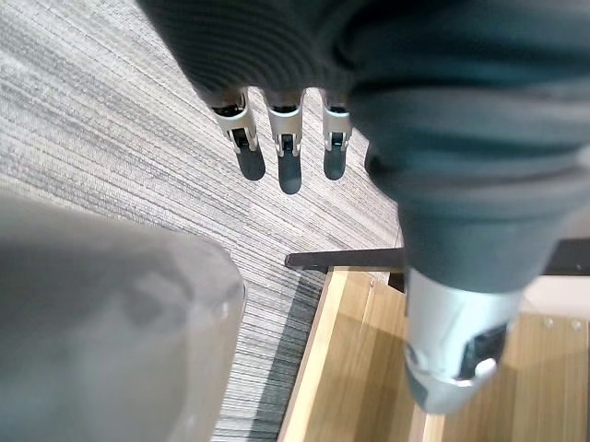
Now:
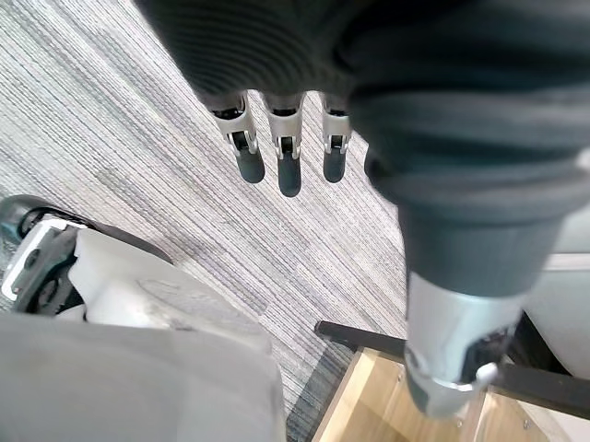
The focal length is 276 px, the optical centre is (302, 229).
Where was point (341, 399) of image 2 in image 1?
[322, 316]
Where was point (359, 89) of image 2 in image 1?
on the gripper
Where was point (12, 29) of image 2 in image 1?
out of view
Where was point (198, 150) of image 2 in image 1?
[91, 97]
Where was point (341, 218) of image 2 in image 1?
hidden
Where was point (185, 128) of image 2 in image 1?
[65, 72]
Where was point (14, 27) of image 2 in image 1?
out of view
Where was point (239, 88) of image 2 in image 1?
on the gripper
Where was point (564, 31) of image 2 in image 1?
on the gripper
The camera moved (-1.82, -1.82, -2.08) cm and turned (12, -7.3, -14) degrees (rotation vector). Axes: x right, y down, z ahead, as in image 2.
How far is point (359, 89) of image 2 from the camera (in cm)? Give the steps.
Same point in image 1: it moves with the camera, so can't triangulate
Depth ≈ 5.3 cm
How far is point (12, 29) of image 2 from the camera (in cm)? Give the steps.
Same point in image 1: out of view, so can't triangulate
Depth ≈ 34.9 cm
